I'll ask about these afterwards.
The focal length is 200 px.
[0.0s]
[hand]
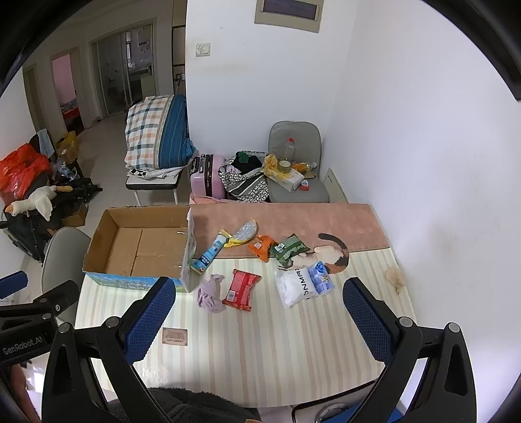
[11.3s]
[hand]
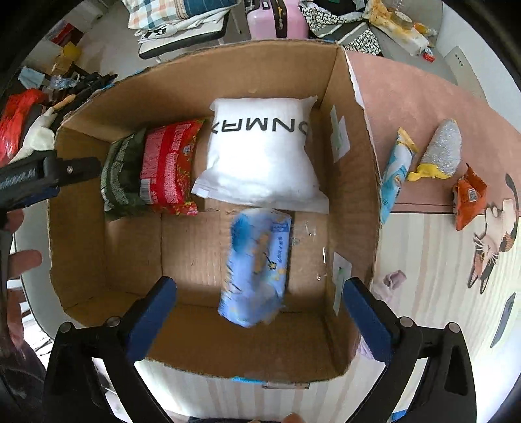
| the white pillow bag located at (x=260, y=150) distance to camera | 16 cm. |
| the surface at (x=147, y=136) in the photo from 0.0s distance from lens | 114 cm. |
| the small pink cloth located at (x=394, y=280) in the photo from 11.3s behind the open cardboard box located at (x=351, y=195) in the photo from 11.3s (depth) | 7 cm. |
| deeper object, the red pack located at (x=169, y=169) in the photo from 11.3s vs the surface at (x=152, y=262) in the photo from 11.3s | The surface at (x=152, y=262) in the photo from 11.3s. |
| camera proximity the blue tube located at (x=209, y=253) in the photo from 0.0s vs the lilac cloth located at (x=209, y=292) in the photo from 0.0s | The lilac cloth. |
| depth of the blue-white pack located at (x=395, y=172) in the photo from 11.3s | 18 cm. |
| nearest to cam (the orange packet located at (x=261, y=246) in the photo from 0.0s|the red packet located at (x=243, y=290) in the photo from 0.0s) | The red packet. |
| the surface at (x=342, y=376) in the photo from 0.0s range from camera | 40 cm. |
